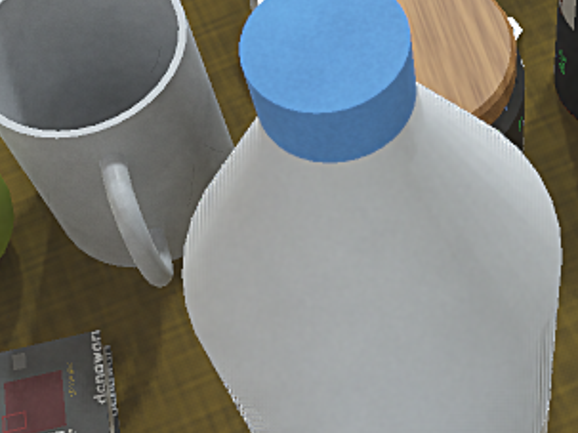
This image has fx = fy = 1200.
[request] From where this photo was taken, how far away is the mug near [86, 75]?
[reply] It's 0.563 m away.
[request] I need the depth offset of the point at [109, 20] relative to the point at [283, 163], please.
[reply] 0.313 m more distance.
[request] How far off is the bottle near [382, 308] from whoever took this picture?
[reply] 0.238 m or so.
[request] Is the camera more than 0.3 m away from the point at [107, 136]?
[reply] Yes.
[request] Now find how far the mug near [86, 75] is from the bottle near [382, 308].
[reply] Roughly 0.353 m in a straight line.
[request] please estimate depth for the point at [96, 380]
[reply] Roughly 0.512 m.
